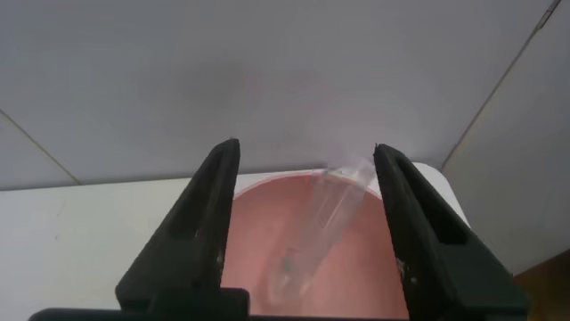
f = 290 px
The straight-line distance between the falling tube at (321, 222) and the surface at (59, 79) is two hundred nineteen millimetres.
The distance from the camera to the falling tube at (321, 222) is two hundred twenty-eight millimetres.
The 3D distance between the surface at (118, 93) and the surface at (439, 150) comes to three hundred millimetres.
The vector from the surface at (203, 53) to the surface at (563, 198) has a length of five hundred fourteen millimetres.
